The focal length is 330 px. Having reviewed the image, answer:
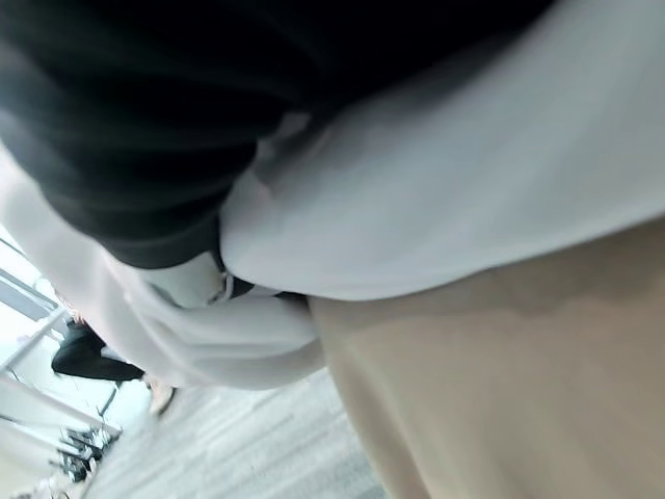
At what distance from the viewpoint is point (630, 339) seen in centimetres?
10.9

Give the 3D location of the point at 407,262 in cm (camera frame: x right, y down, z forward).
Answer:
(2.9, -0.1, 10.5)

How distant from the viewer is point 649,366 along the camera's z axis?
10.6 centimetres

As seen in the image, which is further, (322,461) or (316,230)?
(322,461)

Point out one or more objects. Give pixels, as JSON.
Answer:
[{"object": "gathered white cloth", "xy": [436, 187]}]

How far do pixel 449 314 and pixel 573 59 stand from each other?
77 millimetres

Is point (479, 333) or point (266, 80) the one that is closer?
point (266, 80)

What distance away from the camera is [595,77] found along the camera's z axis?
0.269ft

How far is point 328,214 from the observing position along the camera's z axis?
0.12 metres

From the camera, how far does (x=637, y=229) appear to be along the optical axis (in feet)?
0.34

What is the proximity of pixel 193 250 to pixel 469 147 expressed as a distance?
0.09 metres

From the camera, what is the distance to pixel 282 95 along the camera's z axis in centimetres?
7.1

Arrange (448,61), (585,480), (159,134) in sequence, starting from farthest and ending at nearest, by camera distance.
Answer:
1. (585,480)
2. (448,61)
3. (159,134)

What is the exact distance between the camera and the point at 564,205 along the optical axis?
76 millimetres

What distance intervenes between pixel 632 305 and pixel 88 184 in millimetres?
157

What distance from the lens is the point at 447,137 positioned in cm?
10.2

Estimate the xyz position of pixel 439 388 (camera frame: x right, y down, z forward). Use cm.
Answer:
(4.2, 4.2, 11.2)

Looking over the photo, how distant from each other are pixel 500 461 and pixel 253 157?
150 mm
